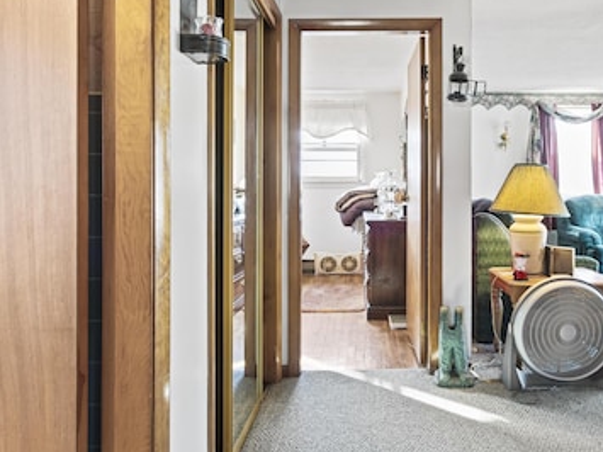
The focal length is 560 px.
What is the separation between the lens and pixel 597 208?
5.63 meters

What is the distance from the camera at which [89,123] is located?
4.07ft

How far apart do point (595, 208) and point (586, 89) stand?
1.89 metres

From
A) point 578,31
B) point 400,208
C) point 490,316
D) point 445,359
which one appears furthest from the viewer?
point 400,208

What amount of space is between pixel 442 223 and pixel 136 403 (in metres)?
2.30

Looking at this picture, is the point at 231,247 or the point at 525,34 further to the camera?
the point at 525,34

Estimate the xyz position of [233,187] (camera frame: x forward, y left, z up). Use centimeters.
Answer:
(237, 27, 16)

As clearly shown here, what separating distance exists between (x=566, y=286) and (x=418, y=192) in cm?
116

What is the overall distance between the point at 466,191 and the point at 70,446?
254 cm

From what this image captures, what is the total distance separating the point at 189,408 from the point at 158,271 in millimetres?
481

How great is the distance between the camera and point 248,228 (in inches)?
113

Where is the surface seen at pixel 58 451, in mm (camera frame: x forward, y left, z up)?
(1176, 465, -436)

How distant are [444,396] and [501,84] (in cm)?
477

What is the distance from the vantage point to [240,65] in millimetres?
2500

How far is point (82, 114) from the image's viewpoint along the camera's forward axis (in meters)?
1.17

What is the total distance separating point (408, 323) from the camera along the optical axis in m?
4.13

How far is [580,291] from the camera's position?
2620 mm

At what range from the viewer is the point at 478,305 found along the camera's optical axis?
3576 mm

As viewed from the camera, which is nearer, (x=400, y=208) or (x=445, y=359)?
(x=445, y=359)

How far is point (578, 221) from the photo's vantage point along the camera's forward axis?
5.68m

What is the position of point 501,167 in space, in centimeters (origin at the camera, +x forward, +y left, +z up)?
(719, -268, 78)

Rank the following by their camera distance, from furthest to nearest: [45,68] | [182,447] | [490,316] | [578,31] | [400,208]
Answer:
[400,208]
[578,31]
[490,316]
[182,447]
[45,68]

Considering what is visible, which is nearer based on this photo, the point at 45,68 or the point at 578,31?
the point at 45,68
